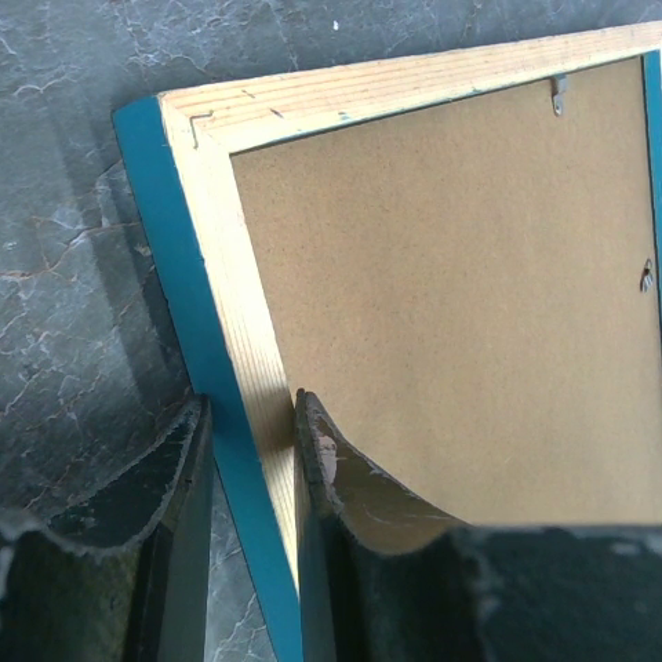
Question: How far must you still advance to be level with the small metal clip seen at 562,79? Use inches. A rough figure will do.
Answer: I'd say 7 inches.

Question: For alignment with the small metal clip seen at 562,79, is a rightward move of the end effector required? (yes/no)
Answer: yes

